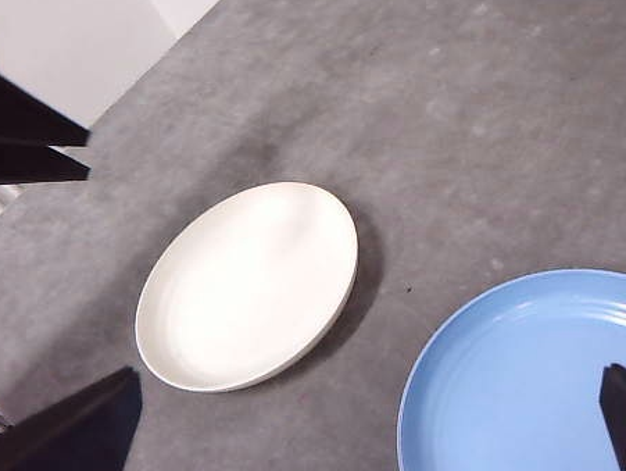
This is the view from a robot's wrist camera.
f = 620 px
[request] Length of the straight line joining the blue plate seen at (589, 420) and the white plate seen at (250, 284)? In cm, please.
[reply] Just about 28.9 centimeters.
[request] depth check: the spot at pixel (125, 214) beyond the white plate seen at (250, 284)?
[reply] yes
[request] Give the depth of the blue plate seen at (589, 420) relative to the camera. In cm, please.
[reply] Roughly 34.9 centimeters.
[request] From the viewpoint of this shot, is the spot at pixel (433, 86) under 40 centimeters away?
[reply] no
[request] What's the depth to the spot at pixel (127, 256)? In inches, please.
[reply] Close to 25.2 inches.
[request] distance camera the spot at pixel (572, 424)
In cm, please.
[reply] 35.1 centimeters, roughly.
